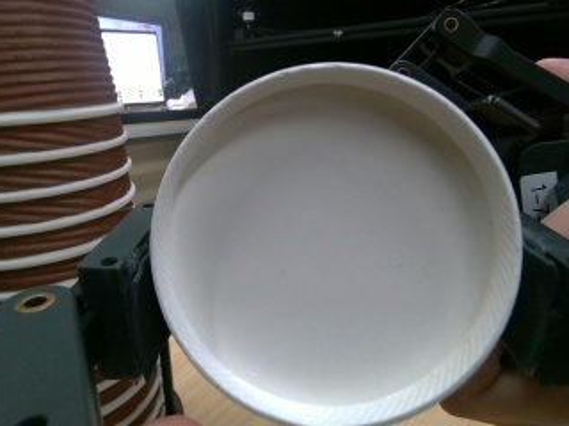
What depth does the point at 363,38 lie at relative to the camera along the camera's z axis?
1.037 meters

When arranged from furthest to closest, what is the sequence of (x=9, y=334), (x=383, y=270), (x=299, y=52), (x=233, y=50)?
1. (x=233, y=50)
2. (x=299, y=52)
3. (x=383, y=270)
4. (x=9, y=334)

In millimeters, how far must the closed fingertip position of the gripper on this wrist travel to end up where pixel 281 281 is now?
31

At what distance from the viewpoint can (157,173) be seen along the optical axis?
180.4cm

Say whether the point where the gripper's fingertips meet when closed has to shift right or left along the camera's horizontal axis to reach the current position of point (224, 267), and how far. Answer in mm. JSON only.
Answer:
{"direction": "left", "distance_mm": 22}

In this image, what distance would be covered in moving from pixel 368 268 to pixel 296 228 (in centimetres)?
1.8

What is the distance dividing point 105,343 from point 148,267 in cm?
1.7

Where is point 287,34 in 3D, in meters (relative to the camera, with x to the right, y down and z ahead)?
(0.008, -0.550, 1.185)

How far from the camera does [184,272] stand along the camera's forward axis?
0.082 metres

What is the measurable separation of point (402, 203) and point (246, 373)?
0.049 metres

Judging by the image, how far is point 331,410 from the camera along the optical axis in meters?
0.073

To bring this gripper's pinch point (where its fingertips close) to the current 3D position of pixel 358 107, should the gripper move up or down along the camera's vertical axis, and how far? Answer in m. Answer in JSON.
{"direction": "up", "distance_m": 0.031}

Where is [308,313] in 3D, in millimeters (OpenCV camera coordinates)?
(5, 22, 84)

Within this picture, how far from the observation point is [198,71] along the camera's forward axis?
1.513 m

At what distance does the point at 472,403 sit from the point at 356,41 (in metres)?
1.089

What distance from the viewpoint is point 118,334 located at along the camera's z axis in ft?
0.241

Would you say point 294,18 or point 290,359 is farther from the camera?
point 294,18

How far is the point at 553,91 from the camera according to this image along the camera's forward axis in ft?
0.451

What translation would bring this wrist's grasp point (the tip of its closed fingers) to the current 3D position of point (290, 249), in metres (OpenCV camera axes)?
(-0.007, 0.001, -0.028)

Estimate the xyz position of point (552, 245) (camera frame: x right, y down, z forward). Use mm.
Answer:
(52, 6, 75)

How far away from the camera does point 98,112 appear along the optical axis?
159mm

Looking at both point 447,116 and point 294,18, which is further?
point 294,18

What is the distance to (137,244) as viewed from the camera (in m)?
0.079

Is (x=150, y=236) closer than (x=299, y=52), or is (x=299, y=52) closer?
(x=150, y=236)

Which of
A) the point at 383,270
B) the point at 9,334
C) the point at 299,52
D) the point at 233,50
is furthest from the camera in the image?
the point at 233,50

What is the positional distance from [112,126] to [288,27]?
1253mm
